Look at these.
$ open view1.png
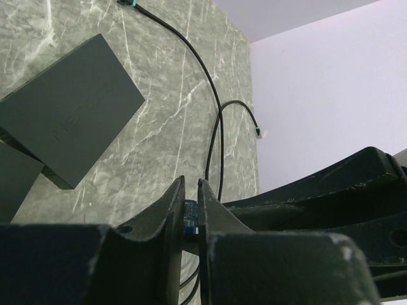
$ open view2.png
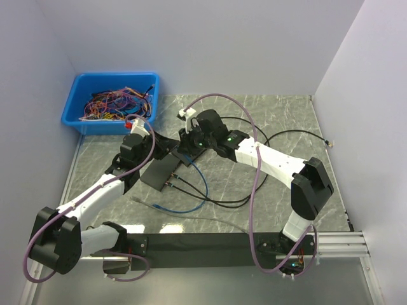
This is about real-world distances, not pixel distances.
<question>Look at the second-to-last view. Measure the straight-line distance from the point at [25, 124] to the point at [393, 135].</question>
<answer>77.1 cm</answer>
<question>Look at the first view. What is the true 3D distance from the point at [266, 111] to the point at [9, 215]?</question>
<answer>73.6 cm</answer>
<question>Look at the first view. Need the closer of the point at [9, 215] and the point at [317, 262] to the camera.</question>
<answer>the point at [317, 262]</answer>
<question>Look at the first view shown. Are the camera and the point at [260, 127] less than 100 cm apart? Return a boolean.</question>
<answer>true</answer>
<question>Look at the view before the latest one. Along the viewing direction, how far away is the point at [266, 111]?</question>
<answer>81.2 cm</answer>
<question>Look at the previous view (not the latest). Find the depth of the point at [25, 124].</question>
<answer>21.9 cm</answer>
